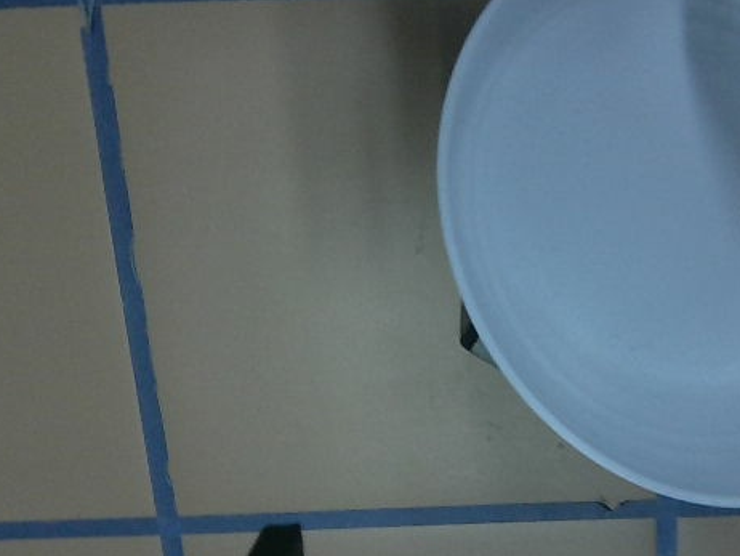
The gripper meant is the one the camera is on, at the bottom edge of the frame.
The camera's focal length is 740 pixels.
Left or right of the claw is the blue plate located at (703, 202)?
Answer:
Should be right.
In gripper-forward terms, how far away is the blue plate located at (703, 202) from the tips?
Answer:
Approximately 5.5 inches.
